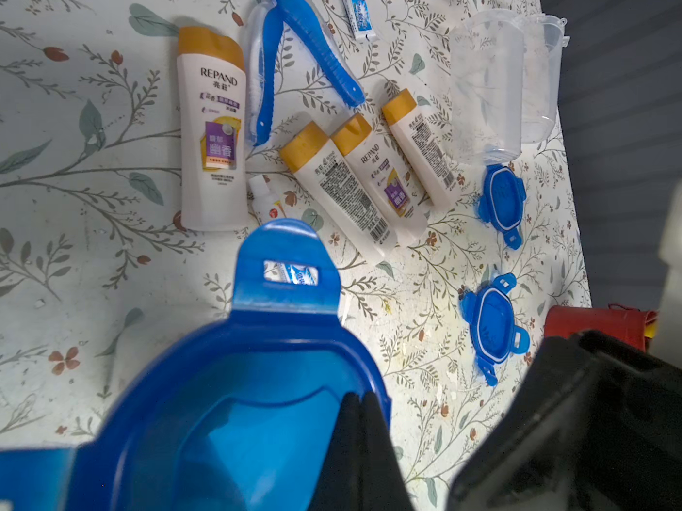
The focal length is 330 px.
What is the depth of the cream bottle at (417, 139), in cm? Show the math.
Physical size ≈ 11.8 cm
Edge pixels: (393, 98), (454, 204)
Apparent size = sqrt((454 - 393)^2 + (204 - 98)^2) = 122 px
Depth = focal length * physical size / apparent size = 330 * 11.8 / 122 = 31.9 cm
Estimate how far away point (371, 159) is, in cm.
27.5
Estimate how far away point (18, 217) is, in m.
0.16
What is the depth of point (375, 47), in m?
0.33
